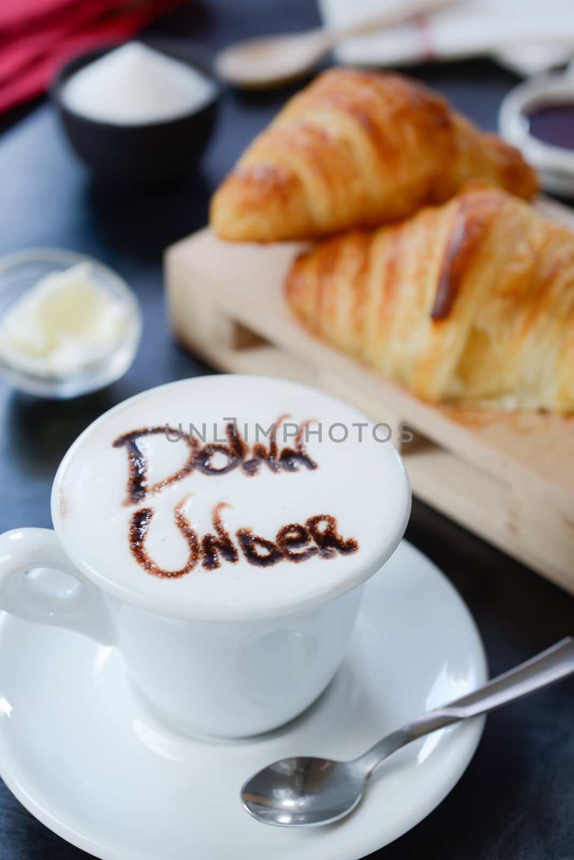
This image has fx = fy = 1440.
Camera-to-golden croissant at (357, 159) range? [cm] Number only. 55.7
What's the depth to the white sugar at (136, 87)? [cm] Number only. 67.6
depth from camera for the spoon bowl at (304, 791)
[cm] Number only. 39.9
